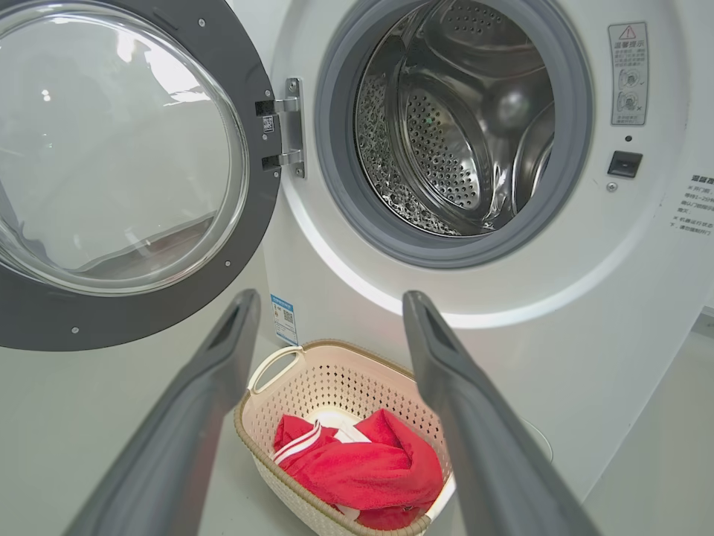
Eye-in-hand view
Of the two, point x=336, y=432 and point x=706, y=358, which one is farther back? Reply in plain English.
I'd go with point x=706, y=358.
Give me the depth of point x=209, y=164. Reply in plain English.
About 42.6 cm from the camera.
Say the depth of point x=540, y=330. Reply in plain English.
Somewhere near 41.8 cm.
how far away is point x=228, y=461 from the camera in this shot
Reply in plain English.
Somewhere near 53.2 cm.
What's the range from the camera to point x=321, y=357? Reply in plain English.
Looks like 58.2 cm.
distance point x=336, y=432 and point x=540, y=330
Reply in plain English.
The distance is about 30.5 cm.
